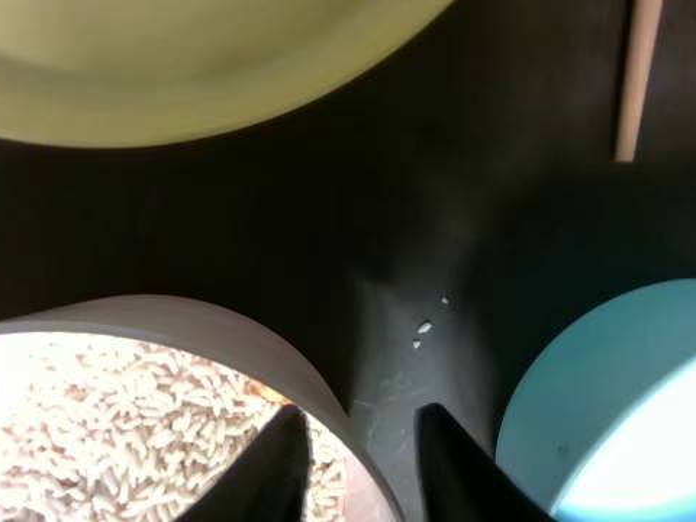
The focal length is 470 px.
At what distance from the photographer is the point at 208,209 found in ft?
0.37

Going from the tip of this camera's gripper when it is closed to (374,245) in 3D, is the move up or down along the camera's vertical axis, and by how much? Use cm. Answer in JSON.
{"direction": "up", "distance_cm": 3.8}

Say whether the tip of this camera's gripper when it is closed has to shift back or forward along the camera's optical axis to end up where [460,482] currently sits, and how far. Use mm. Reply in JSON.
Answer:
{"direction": "back", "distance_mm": 33}

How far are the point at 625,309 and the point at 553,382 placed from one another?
0.085 ft

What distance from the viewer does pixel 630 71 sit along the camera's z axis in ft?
0.36

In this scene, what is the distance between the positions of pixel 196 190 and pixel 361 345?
57 millimetres

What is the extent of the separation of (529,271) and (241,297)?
7.5 centimetres

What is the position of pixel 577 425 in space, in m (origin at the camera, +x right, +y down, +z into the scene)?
(0.046, 0.033, 0.093)

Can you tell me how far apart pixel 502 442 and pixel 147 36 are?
5.10 inches

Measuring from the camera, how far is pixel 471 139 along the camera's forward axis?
0.368ft

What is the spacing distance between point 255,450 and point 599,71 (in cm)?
11.1

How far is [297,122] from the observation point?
0.11m

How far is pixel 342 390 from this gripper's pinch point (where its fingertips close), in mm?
33

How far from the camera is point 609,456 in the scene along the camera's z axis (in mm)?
140

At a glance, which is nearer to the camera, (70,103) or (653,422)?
(70,103)

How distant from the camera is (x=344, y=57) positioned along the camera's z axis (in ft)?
0.34

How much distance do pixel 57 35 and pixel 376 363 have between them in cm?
10.5

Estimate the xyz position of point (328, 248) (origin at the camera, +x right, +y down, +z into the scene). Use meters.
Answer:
(-0.005, -0.003, 0.117)

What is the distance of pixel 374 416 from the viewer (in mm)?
131

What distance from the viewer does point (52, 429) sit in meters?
0.11

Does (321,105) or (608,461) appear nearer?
(321,105)

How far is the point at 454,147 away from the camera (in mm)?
112

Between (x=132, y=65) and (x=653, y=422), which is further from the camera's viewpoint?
(x=653, y=422)

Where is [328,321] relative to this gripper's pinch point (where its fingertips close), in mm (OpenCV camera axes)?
(-6, -18, 27)

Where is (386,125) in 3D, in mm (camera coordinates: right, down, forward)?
(9, -32, 110)
